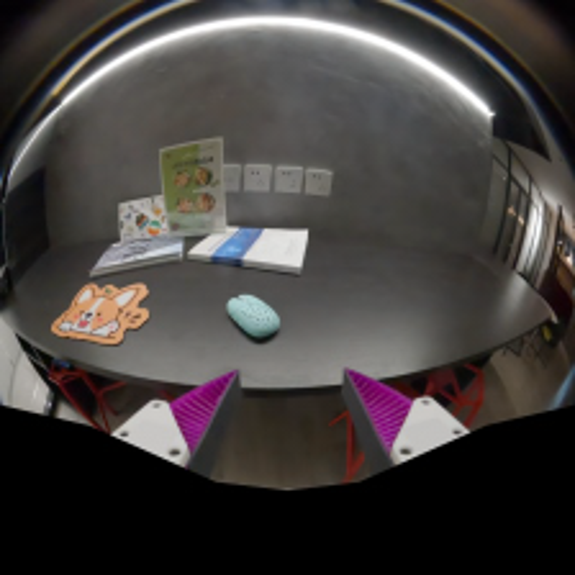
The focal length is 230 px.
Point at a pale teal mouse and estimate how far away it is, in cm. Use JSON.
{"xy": [252, 317], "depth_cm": 34.0}
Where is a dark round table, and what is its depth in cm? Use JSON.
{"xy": [360, 309], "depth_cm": 42.4}
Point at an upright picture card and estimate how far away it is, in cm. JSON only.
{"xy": [191, 183], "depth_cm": 59.2}
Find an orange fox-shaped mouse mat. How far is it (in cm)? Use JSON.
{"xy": [103, 314], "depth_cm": 33.2}
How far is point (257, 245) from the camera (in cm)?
60.2
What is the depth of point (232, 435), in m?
0.864
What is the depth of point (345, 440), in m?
0.863
